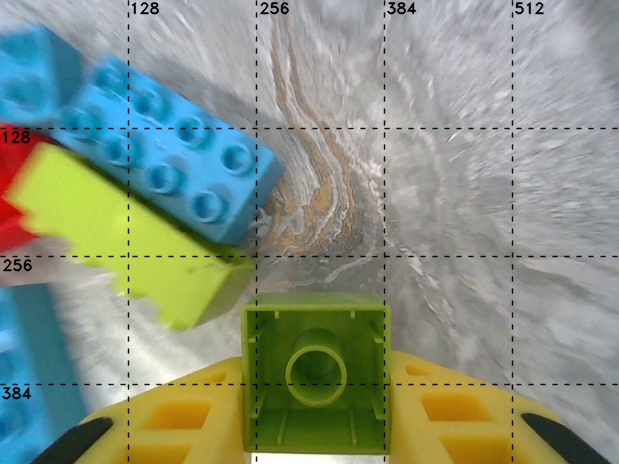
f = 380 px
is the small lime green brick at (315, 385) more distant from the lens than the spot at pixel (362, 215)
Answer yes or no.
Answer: No
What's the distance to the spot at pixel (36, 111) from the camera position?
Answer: 11.9 cm
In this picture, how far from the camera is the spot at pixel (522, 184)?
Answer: 12.2 cm
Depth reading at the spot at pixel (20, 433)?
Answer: 11.0 cm
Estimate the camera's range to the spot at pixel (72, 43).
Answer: 14.0 cm
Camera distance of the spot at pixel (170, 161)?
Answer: 11.3 cm
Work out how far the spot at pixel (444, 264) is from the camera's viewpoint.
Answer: 12.2 cm
